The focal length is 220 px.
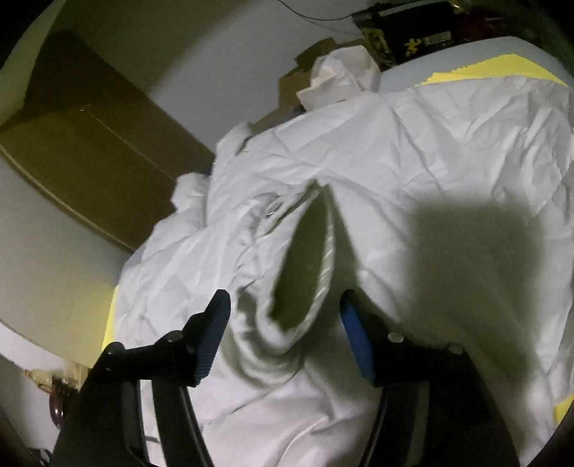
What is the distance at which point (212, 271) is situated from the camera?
0.22 meters

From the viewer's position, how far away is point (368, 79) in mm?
221

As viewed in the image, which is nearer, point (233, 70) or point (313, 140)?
point (313, 140)

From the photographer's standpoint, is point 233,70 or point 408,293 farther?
point 233,70

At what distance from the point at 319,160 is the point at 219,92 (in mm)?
1513

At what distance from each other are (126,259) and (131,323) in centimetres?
57.9

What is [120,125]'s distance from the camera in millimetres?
888

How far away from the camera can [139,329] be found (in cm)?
26.9

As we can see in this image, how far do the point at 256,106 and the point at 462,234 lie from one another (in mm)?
1622

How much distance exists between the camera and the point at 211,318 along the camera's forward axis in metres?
0.09

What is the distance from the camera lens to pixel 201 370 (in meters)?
0.07

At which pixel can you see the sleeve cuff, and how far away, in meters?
(305, 273), 0.134 meters

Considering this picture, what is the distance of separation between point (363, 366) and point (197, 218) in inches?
11.55

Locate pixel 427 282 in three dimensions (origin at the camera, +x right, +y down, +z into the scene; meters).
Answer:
(0.069, 0.022, 0.090)

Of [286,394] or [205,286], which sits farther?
[205,286]

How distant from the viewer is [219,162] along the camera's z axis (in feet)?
1.07

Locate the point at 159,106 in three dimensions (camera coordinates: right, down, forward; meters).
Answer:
(-0.944, -0.980, 1.242)

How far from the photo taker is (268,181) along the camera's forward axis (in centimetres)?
22.4
